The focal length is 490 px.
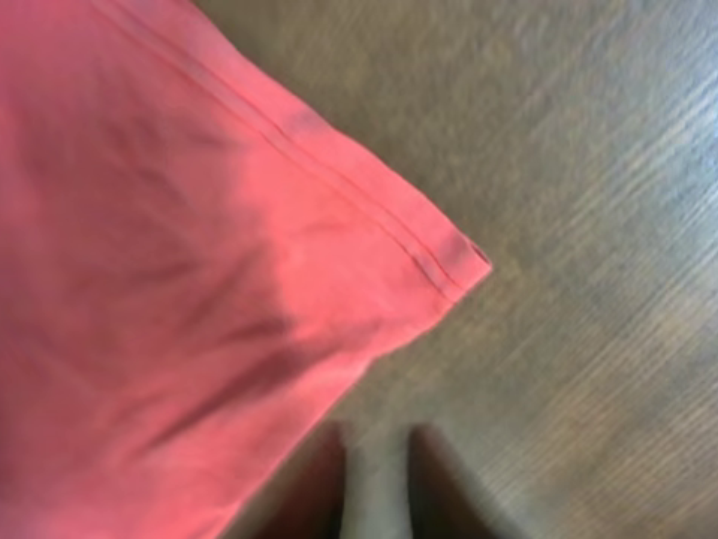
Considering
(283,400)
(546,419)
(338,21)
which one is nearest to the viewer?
(338,21)

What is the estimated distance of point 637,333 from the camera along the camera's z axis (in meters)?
0.16

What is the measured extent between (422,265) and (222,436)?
122 mm

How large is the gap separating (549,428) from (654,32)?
13.5cm

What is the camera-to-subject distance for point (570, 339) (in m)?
0.17

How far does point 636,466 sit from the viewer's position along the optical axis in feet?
0.57

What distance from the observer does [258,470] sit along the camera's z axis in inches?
8.65

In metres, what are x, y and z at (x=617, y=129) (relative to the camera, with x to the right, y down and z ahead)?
(0.079, -0.043, 0.144)

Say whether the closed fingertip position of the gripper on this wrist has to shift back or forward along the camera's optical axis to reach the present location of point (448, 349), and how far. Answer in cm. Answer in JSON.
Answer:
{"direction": "forward", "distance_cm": 8.5}

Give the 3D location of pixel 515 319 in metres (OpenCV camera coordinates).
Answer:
(0.055, 0.018, 0.170)

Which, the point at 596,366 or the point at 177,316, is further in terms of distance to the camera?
the point at 177,316

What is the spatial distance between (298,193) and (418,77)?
0.189 feet

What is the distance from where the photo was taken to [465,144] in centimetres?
15.7

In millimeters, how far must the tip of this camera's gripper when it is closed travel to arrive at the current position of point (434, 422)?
103

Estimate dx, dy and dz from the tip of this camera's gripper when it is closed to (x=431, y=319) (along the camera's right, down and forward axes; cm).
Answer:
(2.4, -1.6, 8.2)

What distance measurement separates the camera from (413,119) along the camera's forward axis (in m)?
0.16

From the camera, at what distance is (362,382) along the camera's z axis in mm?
193

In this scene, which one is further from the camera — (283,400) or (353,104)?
(283,400)

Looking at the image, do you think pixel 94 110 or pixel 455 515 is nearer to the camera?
pixel 455 515

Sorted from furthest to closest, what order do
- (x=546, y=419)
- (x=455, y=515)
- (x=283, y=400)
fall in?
(x=283, y=400), (x=546, y=419), (x=455, y=515)

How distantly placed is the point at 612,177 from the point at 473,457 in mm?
116

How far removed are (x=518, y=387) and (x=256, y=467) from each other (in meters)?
0.12

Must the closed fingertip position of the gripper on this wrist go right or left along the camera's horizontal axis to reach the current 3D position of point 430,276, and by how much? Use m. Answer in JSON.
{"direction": "right", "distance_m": 0.023}

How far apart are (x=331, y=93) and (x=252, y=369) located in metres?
0.11

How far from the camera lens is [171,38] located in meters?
0.17

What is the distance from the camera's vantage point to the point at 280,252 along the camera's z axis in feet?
0.61

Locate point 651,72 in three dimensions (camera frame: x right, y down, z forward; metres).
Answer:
(0.085, -0.057, 0.138)
